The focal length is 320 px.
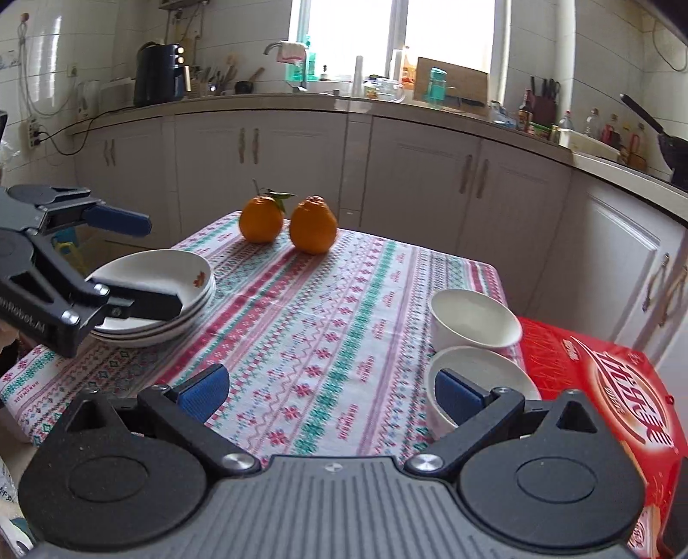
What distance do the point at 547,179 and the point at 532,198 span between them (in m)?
0.098

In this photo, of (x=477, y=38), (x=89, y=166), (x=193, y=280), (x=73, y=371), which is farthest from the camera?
(x=89, y=166)

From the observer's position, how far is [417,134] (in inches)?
37.86

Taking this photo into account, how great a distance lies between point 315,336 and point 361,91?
1.369 metres

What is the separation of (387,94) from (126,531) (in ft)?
4.278

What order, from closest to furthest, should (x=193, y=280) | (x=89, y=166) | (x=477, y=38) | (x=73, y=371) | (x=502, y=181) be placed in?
1. (x=73, y=371)
2. (x=193, y=280)
3. (x=502, y=181)
4. (x=477, y=38)
5. (x=89, y=166)

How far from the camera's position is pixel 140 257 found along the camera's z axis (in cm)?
38.6

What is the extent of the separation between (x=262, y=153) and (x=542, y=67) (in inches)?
55.98

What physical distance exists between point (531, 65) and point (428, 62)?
0.541 metres

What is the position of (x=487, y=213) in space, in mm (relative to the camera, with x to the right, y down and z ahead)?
(557, -296, 1034)

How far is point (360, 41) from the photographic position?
1.269 metres

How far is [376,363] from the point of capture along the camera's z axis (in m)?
0.330

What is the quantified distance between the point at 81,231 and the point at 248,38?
142.8cm

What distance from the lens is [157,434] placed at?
2.95 inches

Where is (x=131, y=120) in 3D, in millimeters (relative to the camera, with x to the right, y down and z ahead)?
(-943, -817, 1115)

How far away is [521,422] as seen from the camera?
0.079 meters

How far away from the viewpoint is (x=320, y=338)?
35.5 cm

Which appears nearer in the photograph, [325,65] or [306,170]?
[306,170]

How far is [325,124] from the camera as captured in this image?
101.5 centimetres

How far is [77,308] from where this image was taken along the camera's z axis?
4.07 inches

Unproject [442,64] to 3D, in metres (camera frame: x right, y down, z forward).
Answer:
(0.514, -1.080, 1.146)

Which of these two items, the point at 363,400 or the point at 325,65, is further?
the point at 325,65

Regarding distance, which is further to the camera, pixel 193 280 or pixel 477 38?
pixel 477 38
